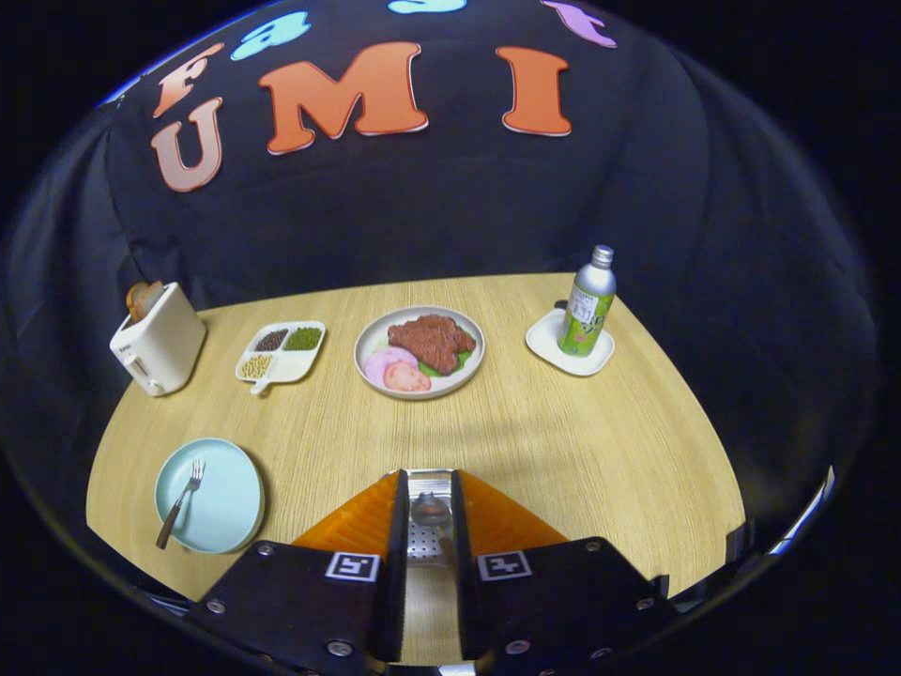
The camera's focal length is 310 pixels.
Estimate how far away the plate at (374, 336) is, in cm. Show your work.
Actual span ≈ 20.9 cm
Opposite edges: (353, 352), (483, 352)
Span in the image = 483 − 353 = 130 px
Depth = focal length × actual span / span in the image = 310 × 20.9 / 130 = 49.8 cm
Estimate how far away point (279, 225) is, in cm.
64.1
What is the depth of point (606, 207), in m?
0.565
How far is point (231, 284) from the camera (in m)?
0.778
